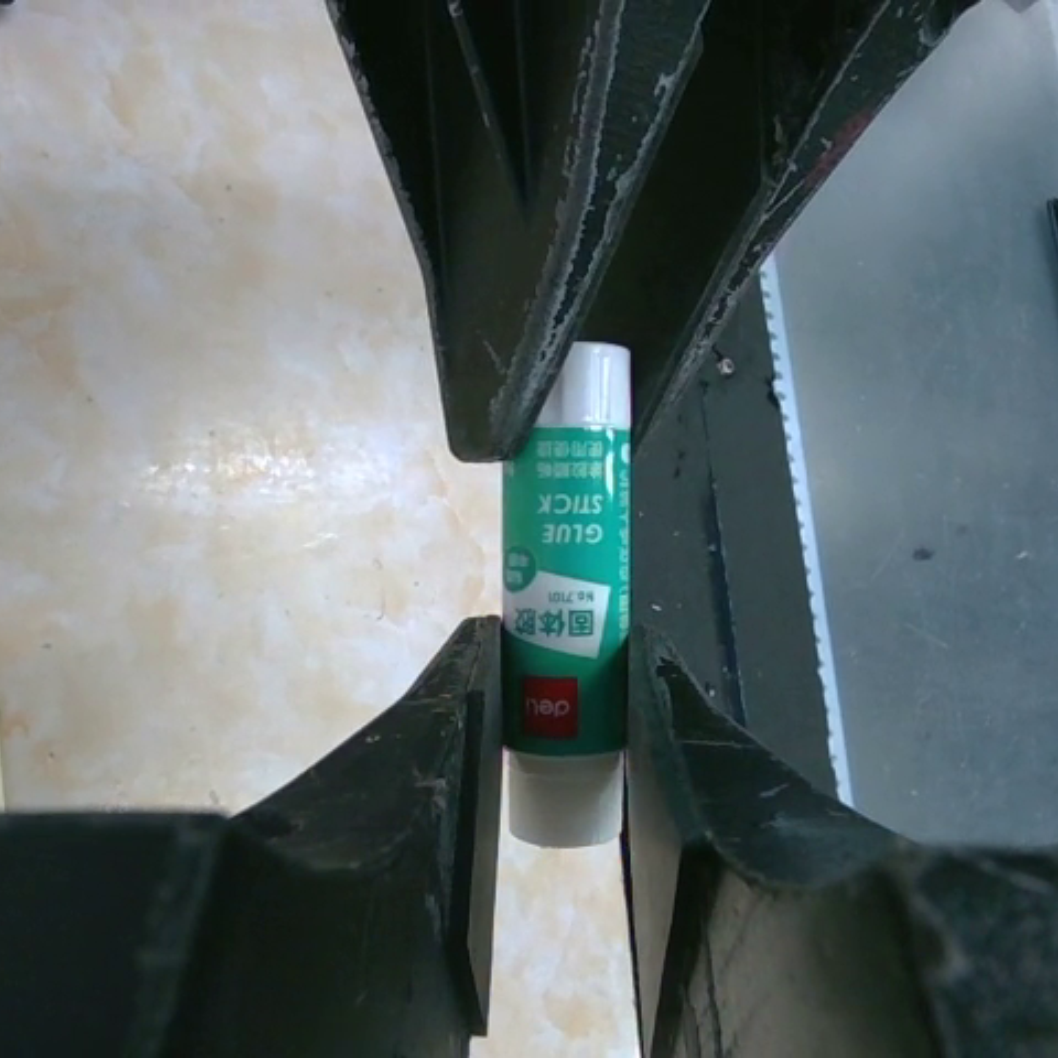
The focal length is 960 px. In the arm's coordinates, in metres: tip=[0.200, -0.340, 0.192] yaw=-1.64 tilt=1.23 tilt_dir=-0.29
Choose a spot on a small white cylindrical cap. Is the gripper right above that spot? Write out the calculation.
Small white cylindrical cap: pixel (563, 787)
Where the gripper would land: (562, 652)
Offset right in the picture: about -0.004 m
Offset up in the picture: about -0.020 m
Picture right, in the arm's axes = (cos(yaw), sin(yaw)) = (cos(-1.64), sin(-1.64)) = (-0.069, -0.998)
Picture up, in the arm's axes = (-sin(yaw), cos(yaw)) = (0.998, -0.069)
Move = offset right * picture right + offset up * picture up = -0.004 * (-0.069, -0.998) + (-0.020) * (0.998, -0.069) = (-0.020, 0.005) m
New position = tip + move = (0.200, -0.340) + (-0.020, 0.005) = (0.180, -0.335) m
Length of the move = sqrt((-0.020)^2 + 0.005^2) = 0.021 m
Lined up (within 0.02 m)? 0.021 >= 0.02, so no
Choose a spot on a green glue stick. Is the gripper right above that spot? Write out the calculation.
Green glue stick: pixel (569, 472)
Where the gripper would land: (562, 652)
Offset right in the picture: about -0.011 m
Offset up in the picture: about 0.022 m
Picture right, in the arm's axes = (cos(yaw), sin(yaw)) = (cos(-1.64), sin(-1.64)) = (-0.069, -0.998)
Picture up, in the arm's axes = (-sin(yaw), cos(yaw)) = (0.998, -0.069)
Move = offset right * picture right + offset up * picture up = -0.011 * (-0.069, -0.998) + 0.022 * (0.998, -0.069) = (0.023, 0.009) m
New position = tip + move = (0.200, -0.340) + (0.023, 0.009) = (0.223, -0.331) m
Length of the move = sqrt(0.023^2 + 0.009^2) = 0.025 m
Lined up (within 0.02 m)? 0.025 >= 0.02, so no
